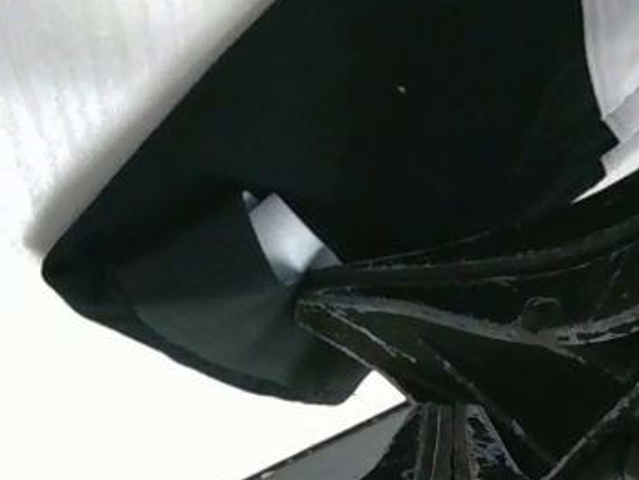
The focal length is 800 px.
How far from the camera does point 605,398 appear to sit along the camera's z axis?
6.18 inches

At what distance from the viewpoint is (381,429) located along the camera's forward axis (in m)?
0.33

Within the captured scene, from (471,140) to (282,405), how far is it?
11.8cm

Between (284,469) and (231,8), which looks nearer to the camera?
(231,8)

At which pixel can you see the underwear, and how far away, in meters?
[407, 94], 0.194 meters

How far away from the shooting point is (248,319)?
0.21 m

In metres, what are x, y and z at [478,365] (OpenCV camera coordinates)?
(0.038, 0.029, 0.183)

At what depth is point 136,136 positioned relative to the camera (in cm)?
17.8

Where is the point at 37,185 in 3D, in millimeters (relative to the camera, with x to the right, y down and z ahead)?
(-55, -10, 173)

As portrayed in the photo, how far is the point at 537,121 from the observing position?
0.21 metres

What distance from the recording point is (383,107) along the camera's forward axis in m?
0.19

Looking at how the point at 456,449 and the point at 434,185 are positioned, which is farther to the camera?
the point at 434,185

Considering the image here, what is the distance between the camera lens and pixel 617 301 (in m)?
0.14

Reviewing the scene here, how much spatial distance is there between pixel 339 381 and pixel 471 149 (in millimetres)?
81

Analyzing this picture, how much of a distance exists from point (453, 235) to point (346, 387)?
0.189 feet

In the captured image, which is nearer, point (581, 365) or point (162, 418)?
point (581, 365)

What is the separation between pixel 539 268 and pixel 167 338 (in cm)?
8.8

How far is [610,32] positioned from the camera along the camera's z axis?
19.3 cm
